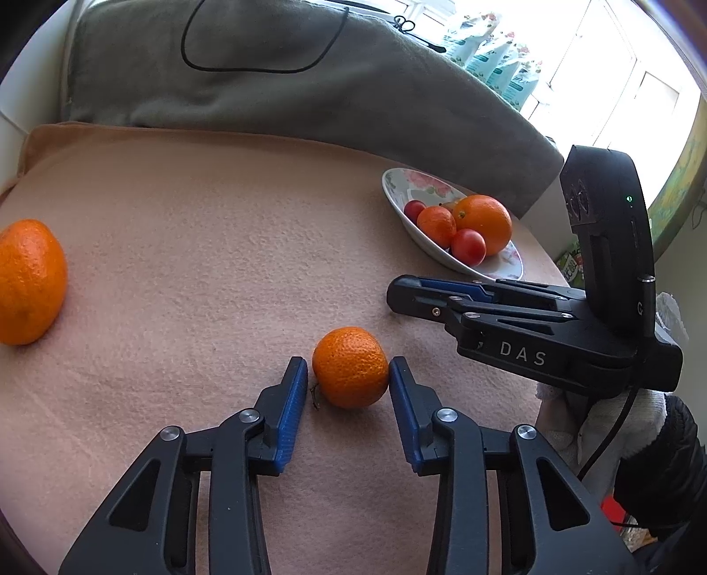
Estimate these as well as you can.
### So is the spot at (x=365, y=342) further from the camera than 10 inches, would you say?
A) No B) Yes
A

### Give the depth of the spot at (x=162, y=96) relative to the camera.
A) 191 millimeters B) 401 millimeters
A

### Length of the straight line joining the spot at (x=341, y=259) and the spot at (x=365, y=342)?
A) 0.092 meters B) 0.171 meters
A

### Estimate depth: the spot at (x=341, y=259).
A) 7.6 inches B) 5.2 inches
A

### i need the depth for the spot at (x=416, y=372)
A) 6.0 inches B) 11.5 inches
A

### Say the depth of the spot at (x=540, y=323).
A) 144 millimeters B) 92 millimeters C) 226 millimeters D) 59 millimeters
B

